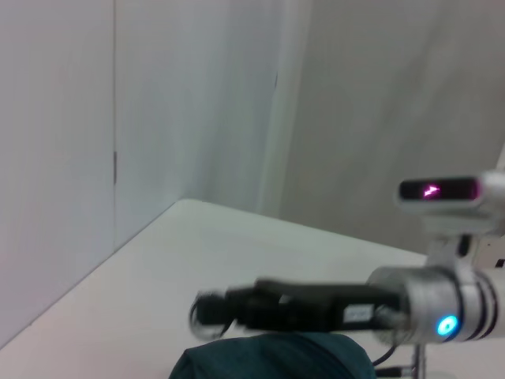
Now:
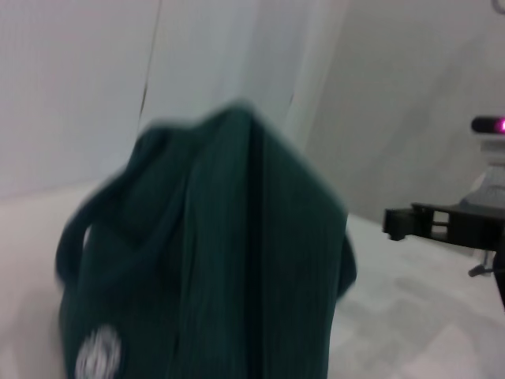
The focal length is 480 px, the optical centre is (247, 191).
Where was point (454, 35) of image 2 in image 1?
out of view
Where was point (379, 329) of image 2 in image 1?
out of view
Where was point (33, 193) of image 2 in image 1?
out of view
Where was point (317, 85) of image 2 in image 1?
[299, 52]
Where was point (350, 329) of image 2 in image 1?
out of view
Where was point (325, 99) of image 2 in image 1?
[309, 64]
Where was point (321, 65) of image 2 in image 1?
[301, 29]
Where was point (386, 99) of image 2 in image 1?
[377, 55]
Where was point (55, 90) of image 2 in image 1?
out of view
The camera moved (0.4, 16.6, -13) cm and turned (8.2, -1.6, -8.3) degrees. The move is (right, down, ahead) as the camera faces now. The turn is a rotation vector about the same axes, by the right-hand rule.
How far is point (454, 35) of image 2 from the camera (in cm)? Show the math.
Same point in image 1: out of view, so can't triangulate
Depth ≈ 146.1 cm
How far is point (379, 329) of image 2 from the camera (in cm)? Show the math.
Same point in image 1: out of view, so can't triangulate
Depth ≈ 49.6 cm
